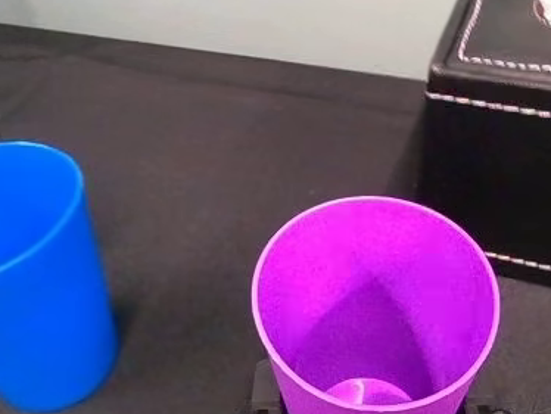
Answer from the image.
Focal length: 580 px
Along the optical axis, the point at 211,327 is offset behind the point at 529,133 by 46 mm.
The distance between the camera and the purple cup seen at 374,329 comes out to 182 mm.
In this image, the depth of the point at 383,318 is roughly 180 mm.
Seen from the camera, the point at 394,96 lies at a depth of 351 mm.
The distance between the lens and the point at 475,43 is 204 mm.
